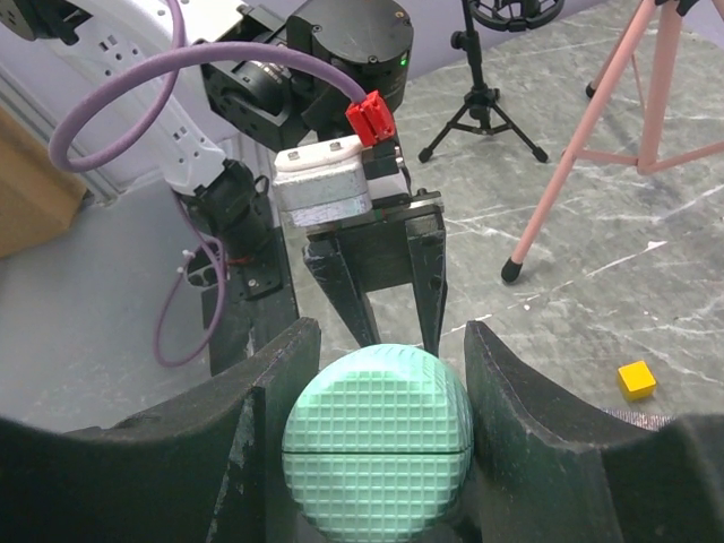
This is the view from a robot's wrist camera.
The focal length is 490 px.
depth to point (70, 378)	68.8 cm
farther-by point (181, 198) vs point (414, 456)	51.8 cm
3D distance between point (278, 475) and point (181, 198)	57.0 cm
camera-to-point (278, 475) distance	9.8 cm
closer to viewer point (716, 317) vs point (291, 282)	Point (716, 317)
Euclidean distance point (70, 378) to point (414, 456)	71.7 cm
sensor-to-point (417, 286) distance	29.2 cm
